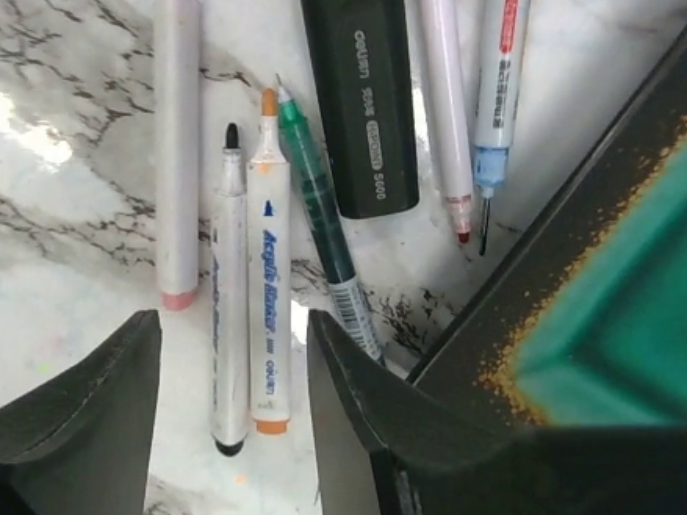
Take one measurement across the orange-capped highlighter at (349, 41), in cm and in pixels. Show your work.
True span ≈ 2.6 cm
Edges: (308, 45), (406, 37)
Span in pixels = √((406 − 308)² + (45 − 37)²) = 98 px
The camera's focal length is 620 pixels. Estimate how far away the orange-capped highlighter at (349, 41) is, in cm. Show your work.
Distance from the camera = focal length × true span ÷ span in pixels = 620 × 2.6 ÷ 98 = 16.4 cm
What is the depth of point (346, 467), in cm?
8.7
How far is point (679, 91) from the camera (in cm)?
15.7
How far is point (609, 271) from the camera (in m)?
0.18
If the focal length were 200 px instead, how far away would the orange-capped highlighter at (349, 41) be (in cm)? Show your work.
Distance from the camera = focal length × true span ÷ span in pixels = 200 × 2.6 ÷ 98 = 5.3 cm
